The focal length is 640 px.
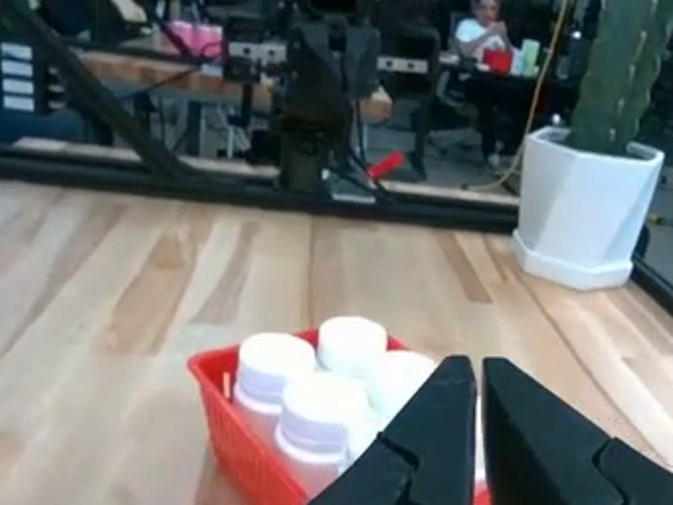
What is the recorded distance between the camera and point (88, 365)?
0.423 meters

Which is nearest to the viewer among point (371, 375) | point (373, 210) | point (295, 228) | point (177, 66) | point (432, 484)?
point (432, 484)

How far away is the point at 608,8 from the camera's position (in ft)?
1.940

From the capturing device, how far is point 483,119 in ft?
14.207

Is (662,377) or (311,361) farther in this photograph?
(662,377)

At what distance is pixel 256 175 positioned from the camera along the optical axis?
79.2 cm

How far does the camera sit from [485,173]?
165.61 inches

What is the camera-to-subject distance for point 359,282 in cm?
58.7

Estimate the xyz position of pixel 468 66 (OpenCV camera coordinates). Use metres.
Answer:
(0.868, -1.213, 4.184)

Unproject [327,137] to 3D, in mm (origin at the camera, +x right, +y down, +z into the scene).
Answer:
(-7, -127, 736)

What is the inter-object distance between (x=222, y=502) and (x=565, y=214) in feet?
1.420

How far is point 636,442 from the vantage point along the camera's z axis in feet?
1.282

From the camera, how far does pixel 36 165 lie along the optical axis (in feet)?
2.421

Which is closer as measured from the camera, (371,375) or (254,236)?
(371,375)

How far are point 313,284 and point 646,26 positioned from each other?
0.384 m

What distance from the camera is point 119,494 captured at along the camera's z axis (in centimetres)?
32.0

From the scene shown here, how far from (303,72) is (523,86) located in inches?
154.94

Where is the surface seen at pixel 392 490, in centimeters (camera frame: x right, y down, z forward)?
(0.6, 2.3, 6.2)

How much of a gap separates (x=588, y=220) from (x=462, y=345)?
209 mm

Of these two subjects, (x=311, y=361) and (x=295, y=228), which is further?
(x=295, y=228)

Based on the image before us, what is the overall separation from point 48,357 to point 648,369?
431 millimetres

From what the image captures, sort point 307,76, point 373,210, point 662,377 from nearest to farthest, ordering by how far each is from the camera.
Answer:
point 662,377, point 307,76, point 373,210

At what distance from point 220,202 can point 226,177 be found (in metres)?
0.037
